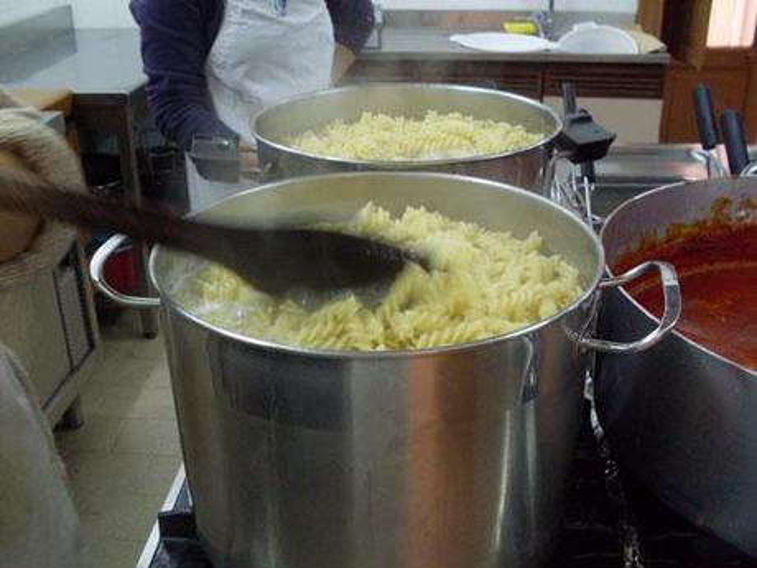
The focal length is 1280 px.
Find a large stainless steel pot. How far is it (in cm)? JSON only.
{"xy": [407, 104], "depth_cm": 186.1}
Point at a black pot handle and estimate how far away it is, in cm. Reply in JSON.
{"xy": [705, 117], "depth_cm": 173.8}
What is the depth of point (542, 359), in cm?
106.4
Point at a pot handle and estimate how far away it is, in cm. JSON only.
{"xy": [665, 318], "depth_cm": 111.0}
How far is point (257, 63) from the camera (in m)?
2.305
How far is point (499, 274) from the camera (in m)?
1.267
